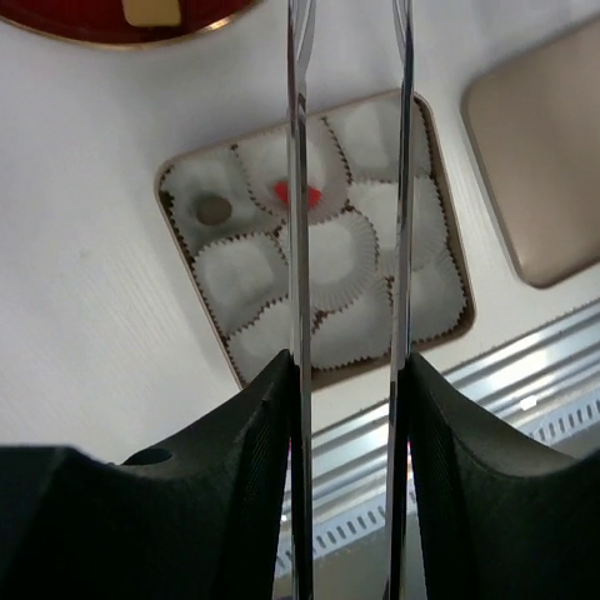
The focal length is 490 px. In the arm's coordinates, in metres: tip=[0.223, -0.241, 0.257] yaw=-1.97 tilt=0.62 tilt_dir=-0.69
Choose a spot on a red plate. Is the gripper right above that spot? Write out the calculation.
Red plate: at (88, 21)
Where the gripper would land: (291, 245)
Error right in the picture ~ -0.120 m
Error up in the picture ~ 0.144 m
Picture right, in the arm's axes = (cos(yaw), sin(yaw)) = (cos(-1.97), sin(-1.97)) = (-0.389, -0.921)
Picture up, in the arm's axes = (-sin(yaw), cos(yaw)) = (0.921, -0.389)
Move = error right * picture right + error up * picture up = -0.120 * (-0.389, -0.921) + 0.144 * (0.921, -0.389) = (0.179, 0.055) m
Goal = tip + move = (0.223, -0.241) + (0.179, 0.055) = (0.402, -0.186) m
Length of the move = sqrt(0.179**2 + 0.055**2) = 0.187 m
Lined up (within 0.02 m)? 0.187 >= 0.02, so no
